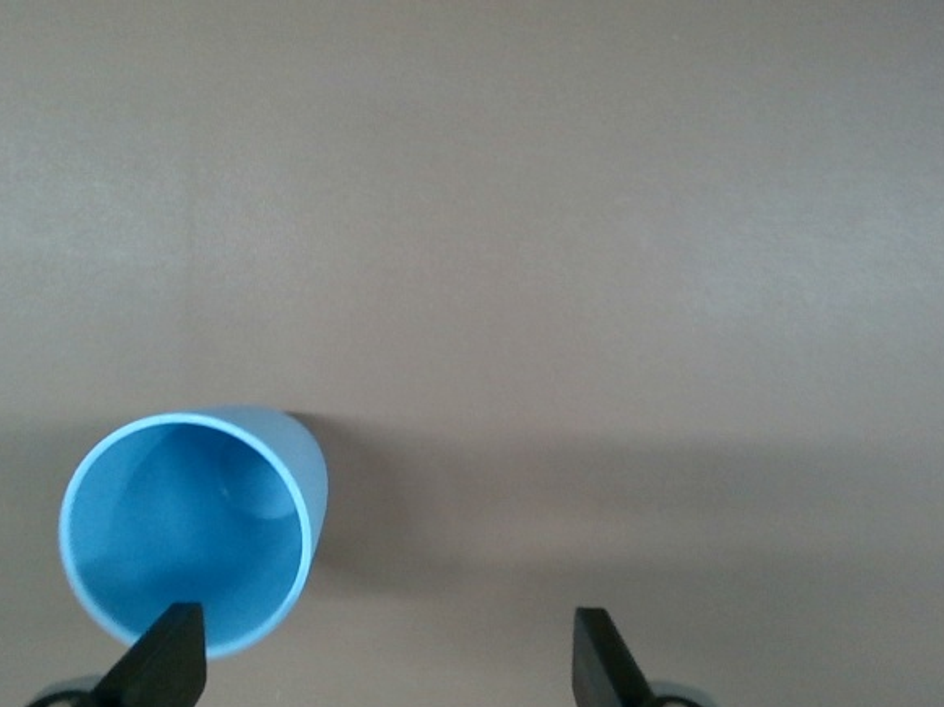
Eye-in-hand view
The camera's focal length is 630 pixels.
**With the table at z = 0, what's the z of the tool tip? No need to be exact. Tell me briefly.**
To bring its tips level with the table, the hand must descend 0.13m.

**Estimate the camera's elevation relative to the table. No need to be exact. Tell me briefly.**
The camera is 0.29m above the table.

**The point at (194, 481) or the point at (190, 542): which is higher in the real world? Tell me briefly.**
Of the point at (194, 481) and the point at (190, 542), the point at (190, 542) is higher.

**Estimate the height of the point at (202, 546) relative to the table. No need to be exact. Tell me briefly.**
The point at (202, 546) is 0.04m above the table.

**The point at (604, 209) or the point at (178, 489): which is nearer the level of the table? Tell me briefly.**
Of the point at (604, 209) and the point at (178, 489), the point at (604, 209) is lower.

